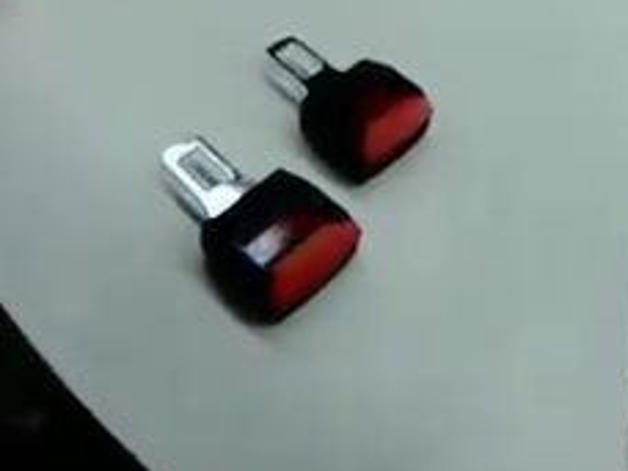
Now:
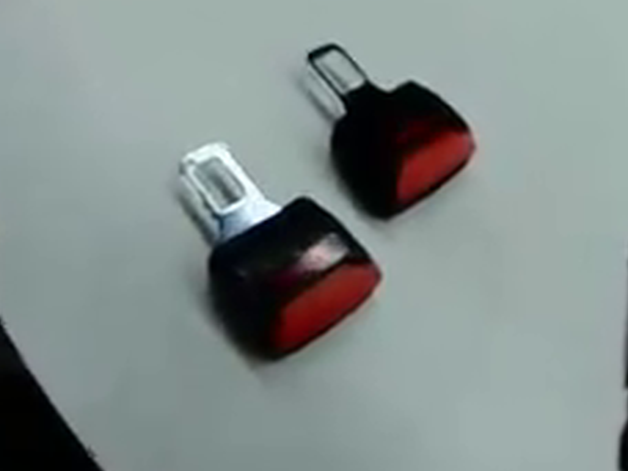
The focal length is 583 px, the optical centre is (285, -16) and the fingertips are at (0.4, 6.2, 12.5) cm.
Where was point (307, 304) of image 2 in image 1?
[297, 267]
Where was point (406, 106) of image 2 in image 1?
[363, 81]
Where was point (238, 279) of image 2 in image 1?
[230, 251]
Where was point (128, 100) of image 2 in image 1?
[106, 108]
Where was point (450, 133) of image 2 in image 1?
[408, 100]
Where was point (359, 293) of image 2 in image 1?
[344, 251]
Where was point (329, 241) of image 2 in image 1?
[310, 206]
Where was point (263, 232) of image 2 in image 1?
[247, 205]
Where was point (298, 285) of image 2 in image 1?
[287, 250]
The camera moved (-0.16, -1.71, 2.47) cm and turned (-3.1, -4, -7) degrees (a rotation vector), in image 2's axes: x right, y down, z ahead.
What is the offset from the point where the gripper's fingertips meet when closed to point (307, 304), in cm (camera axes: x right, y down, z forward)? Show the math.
Match in image 1: (297, 267)
Lens distortion: too large to triangulate
Estimated depth ≈ 17.3 cm
Right of the camera ≈ 0.7 cm
Down from the camera ≈ 10.7 cm
Offset = (right, down, depth) − fingertips = (0.7, 10.7, 17.3) − (0.4, 6.2, 12.5) = (0.3, 4.5, 4.8) cm
Would closing now pinch that exact spot? no
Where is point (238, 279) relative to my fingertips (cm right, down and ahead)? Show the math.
Match in image 1: (230, 251)
Lens distortion: too large to triangulate
Estimated depth ≈ 17.8 cm
Right of the camera ≈ -1.6 cm
Down from the camera ≈ 10.0 cm
Offset = (right, down, depth) − fingertips = (-1.6, 10.0, 17.8) − (0.4, 6.2, 12.5) = (-2.0, 3.8, 5.3) cm
Would closing now pinch that exact spot? no
